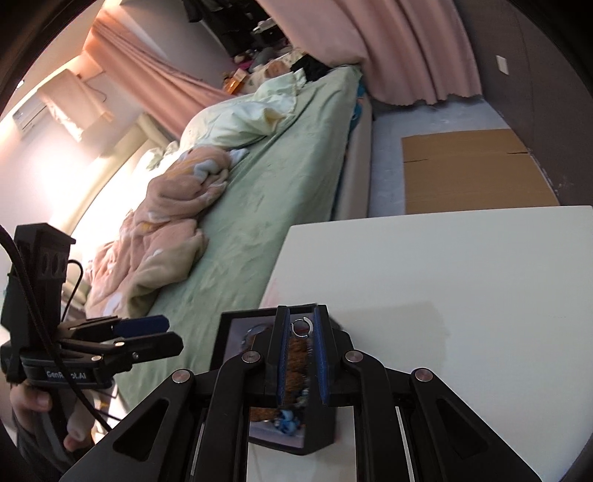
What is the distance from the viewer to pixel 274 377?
0.238 feet

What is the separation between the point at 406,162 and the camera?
3.019 ft

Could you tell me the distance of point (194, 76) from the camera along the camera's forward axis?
1352mm

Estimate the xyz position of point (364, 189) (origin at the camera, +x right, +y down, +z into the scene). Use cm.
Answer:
(21.9, -22.5, 73.7)

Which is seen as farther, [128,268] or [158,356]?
[128,268]

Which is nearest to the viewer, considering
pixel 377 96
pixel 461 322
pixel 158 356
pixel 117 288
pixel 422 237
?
pixel 158 356

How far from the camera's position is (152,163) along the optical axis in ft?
5.12

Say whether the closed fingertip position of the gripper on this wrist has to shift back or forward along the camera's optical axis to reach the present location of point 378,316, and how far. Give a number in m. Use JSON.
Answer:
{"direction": "forward", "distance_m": 0.068}

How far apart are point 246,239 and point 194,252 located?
0.376 feet

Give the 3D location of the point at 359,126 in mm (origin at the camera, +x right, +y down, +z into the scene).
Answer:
(240, -520, 798)

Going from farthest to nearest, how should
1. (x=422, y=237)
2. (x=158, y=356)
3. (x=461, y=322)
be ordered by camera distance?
(x=422, y=237)
(x=461, y=322)
(x=158, y=356)

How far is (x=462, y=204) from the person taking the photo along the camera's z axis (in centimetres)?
66.4

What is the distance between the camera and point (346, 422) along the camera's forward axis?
0.502 feet

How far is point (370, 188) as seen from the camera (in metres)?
0.95

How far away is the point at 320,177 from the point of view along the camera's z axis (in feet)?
1.51

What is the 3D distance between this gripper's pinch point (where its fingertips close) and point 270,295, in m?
0.15

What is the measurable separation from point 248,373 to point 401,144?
125.2 centimetres

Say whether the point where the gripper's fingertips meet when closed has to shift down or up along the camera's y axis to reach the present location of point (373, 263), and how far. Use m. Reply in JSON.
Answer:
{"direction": "up", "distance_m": 0.028}

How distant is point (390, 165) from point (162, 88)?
196.0 cm

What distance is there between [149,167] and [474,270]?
211.7 cm

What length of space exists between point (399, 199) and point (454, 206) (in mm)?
230

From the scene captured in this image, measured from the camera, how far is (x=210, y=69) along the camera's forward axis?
148.2 centimetres

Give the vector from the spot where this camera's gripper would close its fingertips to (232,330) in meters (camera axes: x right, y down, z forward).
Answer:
(-0.069, 0.039, 0.086)

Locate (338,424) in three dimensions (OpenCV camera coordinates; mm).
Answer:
(33, 145, 155)

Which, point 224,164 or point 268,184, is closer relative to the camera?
point 268,184

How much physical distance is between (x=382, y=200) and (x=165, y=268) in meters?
0.81
